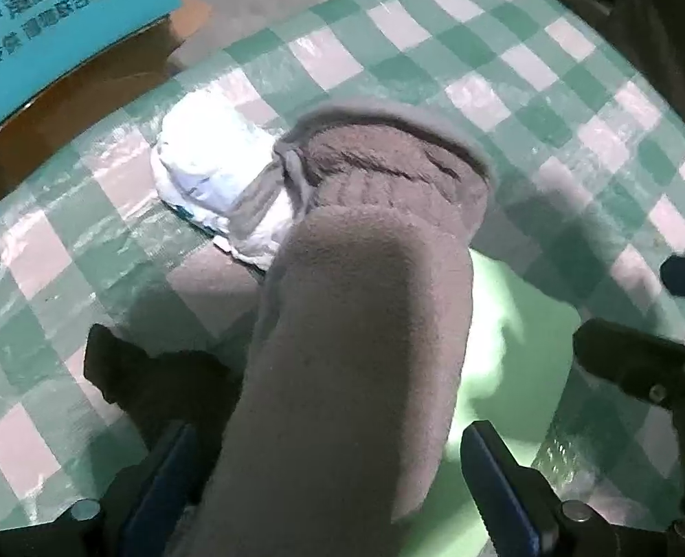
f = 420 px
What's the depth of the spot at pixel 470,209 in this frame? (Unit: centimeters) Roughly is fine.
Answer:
12
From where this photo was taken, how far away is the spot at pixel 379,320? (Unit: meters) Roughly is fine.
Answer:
0.09
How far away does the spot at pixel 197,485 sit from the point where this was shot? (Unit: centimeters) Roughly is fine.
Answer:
9
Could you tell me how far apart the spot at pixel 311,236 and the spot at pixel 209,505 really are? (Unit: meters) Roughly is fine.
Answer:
0.06
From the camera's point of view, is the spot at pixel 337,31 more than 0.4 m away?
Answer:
No.
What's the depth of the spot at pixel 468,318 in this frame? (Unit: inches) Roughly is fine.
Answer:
4
